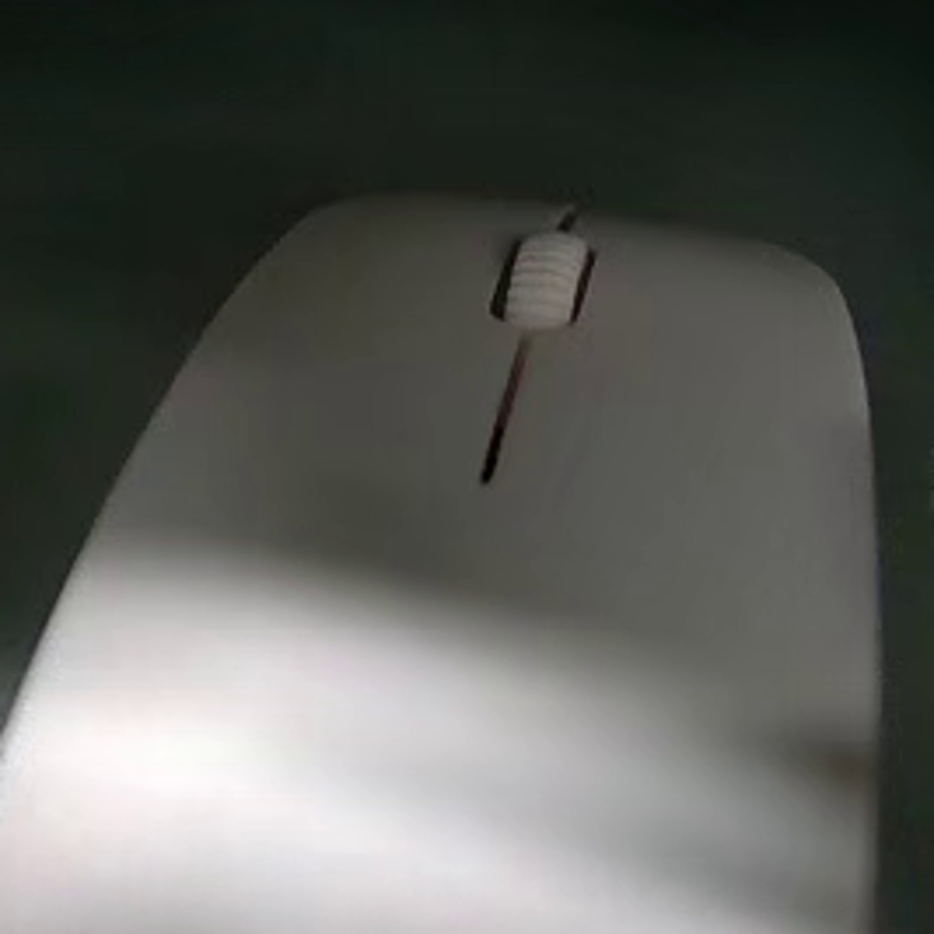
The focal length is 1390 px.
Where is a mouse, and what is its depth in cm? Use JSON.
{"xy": [421, 841], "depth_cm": 8.2}
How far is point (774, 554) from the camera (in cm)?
9.7
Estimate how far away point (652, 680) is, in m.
0.089
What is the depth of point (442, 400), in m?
0.110
